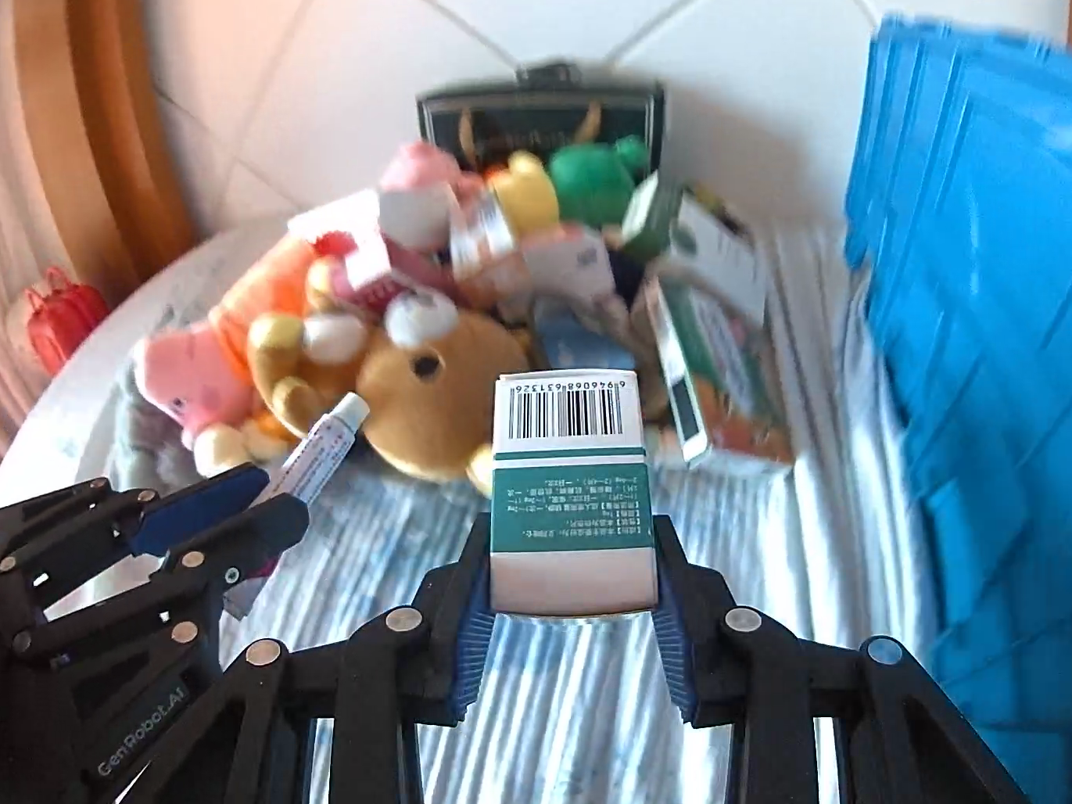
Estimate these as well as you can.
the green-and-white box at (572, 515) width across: 36 mm
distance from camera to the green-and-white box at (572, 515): 106 mm
